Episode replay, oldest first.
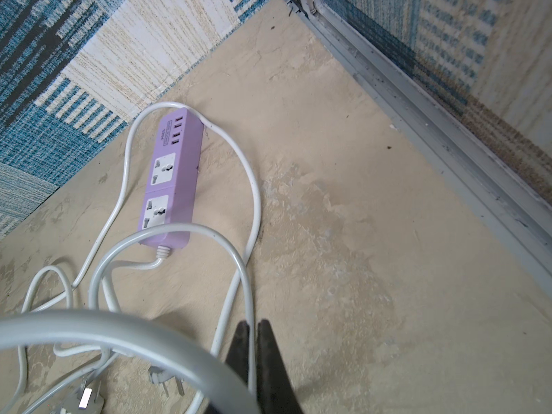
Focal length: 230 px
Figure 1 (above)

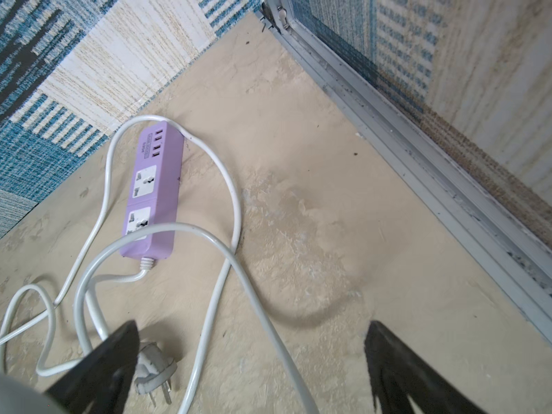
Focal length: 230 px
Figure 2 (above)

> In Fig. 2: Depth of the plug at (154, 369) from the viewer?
186 mm
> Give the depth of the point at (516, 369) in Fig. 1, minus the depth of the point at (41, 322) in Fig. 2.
-159 mm
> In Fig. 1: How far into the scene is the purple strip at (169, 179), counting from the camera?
248 mm
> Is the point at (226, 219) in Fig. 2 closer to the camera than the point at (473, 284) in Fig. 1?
No
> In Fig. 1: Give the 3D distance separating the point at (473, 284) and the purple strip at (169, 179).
267 mm
